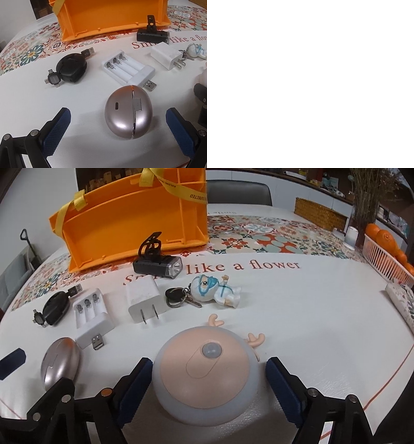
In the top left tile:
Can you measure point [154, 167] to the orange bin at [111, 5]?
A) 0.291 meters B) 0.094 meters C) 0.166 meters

A)

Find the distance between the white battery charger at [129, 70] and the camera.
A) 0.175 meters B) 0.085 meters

A)

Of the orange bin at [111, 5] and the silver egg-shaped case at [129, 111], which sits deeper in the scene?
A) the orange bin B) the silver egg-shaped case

A)

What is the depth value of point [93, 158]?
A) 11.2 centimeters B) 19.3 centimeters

A)

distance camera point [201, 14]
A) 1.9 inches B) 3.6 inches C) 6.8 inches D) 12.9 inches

D)

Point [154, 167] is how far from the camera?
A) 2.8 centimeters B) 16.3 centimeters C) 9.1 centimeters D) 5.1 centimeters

C)

